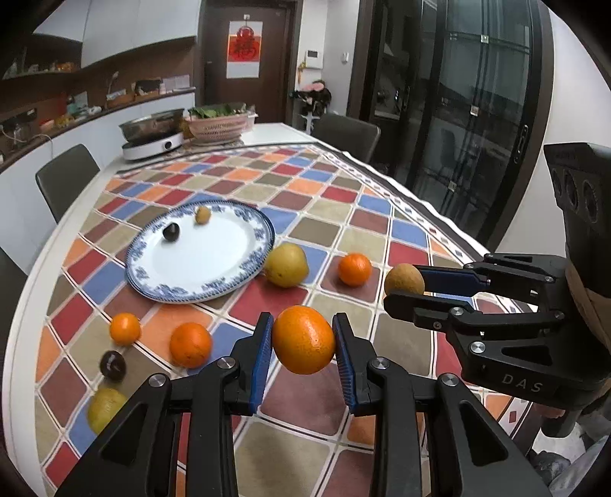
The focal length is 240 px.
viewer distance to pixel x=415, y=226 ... 406 mm.
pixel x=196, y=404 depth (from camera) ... 56 mm.
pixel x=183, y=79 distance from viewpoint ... 1380 mm.
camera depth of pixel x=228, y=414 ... 61 mm.
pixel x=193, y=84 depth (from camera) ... 1456 mm.
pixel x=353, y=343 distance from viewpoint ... 94 mm.
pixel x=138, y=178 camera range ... 505 mm.
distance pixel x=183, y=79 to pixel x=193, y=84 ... 114 mm.
